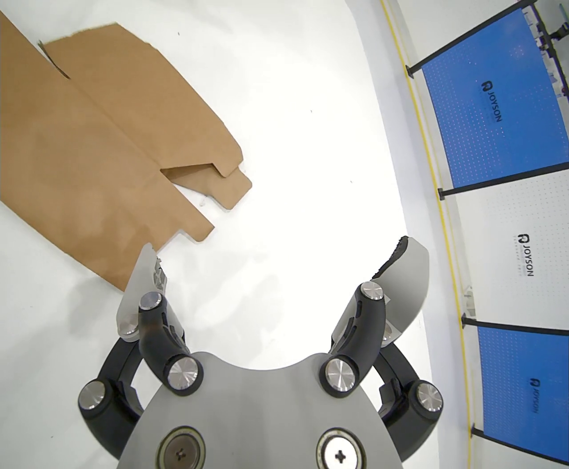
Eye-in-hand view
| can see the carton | true |
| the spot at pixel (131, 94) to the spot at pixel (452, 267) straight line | 285.2 centimetres |
